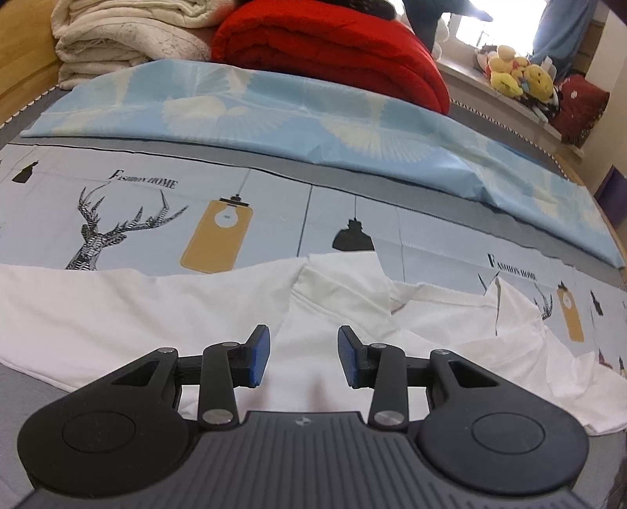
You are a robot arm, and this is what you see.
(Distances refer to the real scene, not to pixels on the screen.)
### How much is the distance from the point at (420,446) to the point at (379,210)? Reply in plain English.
The Euclidean distance from the point at (420,446) to the point at (379,210) measures 407 mm.

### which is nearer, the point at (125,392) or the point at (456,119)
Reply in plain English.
Depth-wise, of the point at (125,392) and the point at (456,119), the nearer is the point at (125,392).

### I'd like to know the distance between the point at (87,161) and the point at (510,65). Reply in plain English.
The point at (87,161) and the point at (510,65) are 1561 mm apart.

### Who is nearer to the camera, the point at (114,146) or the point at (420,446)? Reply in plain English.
Measured from the camera, the closer of the point at (114,146) and the point at (420,446) is the point at (420,446).

